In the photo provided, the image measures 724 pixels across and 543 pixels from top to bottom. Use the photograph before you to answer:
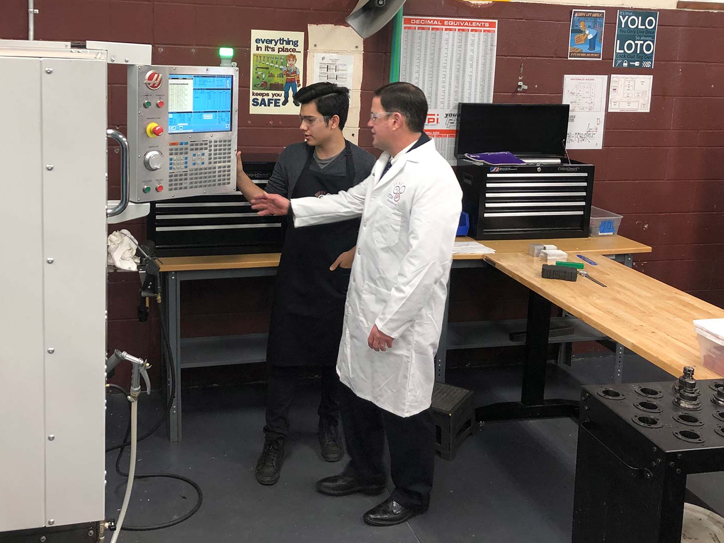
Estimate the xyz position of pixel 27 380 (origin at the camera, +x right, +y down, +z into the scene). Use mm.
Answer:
(-656, 213, 1623)

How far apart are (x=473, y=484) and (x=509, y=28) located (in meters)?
2.18

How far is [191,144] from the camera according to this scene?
2.77 metres

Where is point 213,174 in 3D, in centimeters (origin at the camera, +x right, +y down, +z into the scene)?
(-52, -34, 292)

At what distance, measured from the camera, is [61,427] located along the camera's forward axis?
1660 millimetres

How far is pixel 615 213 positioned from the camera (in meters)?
4.50

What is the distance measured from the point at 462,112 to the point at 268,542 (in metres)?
2.23

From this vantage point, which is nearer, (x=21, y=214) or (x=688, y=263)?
(x=21, y=214)

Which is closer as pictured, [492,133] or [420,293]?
[420,293]

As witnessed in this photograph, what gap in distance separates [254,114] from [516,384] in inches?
73.5

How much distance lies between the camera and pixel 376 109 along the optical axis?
111 inches

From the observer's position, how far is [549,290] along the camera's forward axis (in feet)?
10.4

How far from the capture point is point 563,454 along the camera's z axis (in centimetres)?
353

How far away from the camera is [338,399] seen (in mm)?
3443

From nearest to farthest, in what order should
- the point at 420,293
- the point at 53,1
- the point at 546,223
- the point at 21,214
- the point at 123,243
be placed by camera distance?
the point at 21,214, the point at 123,243, the point at 420,293, the point at 53,1, the point at 546,223

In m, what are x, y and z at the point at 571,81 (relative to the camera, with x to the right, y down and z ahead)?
(1.04, -0.95, 4.27)

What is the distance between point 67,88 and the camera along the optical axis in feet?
5.02

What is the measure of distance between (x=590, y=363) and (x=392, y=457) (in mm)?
2034

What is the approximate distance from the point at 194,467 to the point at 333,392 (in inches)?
24.5

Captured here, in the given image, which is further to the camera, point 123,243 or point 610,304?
point 610,304

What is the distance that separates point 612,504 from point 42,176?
4.54ft

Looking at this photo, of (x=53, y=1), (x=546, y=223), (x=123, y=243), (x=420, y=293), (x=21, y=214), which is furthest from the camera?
(x=546, y=223)

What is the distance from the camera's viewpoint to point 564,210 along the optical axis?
4032 millimetres
